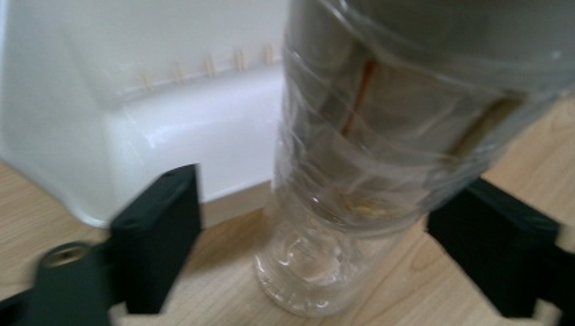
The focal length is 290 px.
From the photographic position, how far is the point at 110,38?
19.0 cm

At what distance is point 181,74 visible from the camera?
0.750ft

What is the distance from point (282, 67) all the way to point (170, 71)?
90mm

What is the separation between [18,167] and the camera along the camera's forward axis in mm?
98

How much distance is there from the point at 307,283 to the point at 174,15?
0.627ft

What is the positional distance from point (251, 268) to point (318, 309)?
0.042 metres

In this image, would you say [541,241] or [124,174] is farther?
[124,174]

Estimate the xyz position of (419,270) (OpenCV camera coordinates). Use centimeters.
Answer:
(7.9, 6.4, 17.2)

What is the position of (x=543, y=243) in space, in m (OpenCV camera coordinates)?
(0.054, 0.017, 0.061)

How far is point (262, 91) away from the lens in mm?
239

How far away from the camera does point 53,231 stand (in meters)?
0.168

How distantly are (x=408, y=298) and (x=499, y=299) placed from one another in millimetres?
109

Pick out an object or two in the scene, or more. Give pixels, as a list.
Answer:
- clear plastic bottle (360, 204)

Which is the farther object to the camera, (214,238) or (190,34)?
(190,34)

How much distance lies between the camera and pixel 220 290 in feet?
0.519

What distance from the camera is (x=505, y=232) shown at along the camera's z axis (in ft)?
0.213

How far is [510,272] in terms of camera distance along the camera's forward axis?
0.064 m

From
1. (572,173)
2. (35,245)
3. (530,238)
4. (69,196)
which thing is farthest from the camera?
(572,173)
